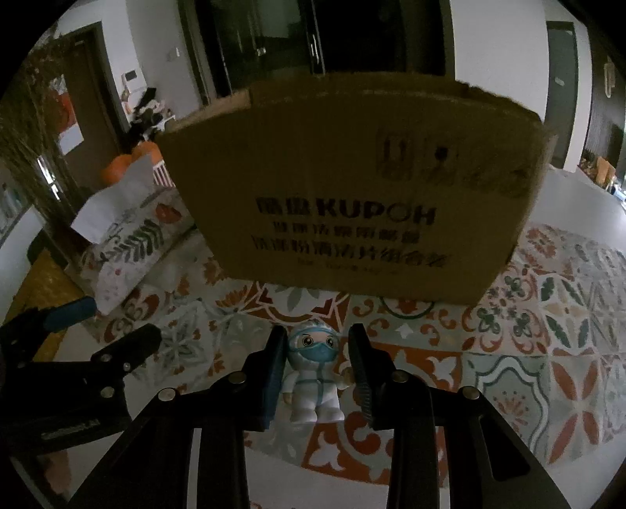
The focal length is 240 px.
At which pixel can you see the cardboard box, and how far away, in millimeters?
(351, 203), 125 millimeters

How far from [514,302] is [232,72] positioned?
5.927ft

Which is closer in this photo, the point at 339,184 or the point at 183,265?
the point at 339,184

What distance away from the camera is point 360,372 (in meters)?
0.084

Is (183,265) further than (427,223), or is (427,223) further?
(183,265)

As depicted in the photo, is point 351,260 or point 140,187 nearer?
point 351,260

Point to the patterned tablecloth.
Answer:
[527,352]

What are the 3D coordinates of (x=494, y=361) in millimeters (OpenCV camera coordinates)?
(133, 69, 135)

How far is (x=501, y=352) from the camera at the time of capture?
0.450 feet

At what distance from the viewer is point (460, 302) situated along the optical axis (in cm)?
16.7

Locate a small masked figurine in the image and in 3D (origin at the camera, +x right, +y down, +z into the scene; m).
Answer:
[314, 375], at (-0.001, 0.046, 0.099)

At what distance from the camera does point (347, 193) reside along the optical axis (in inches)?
4.75

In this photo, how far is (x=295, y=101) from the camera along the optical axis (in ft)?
0.286

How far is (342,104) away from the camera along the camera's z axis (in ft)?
0.277

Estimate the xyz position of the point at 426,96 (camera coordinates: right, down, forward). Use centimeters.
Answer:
(4.4, -7.0, 7.1)

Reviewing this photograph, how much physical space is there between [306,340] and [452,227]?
0.319 ft

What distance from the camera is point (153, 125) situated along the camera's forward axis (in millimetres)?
1188

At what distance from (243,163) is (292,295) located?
118 millimetres

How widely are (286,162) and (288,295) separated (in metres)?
0.118

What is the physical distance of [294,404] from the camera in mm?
95
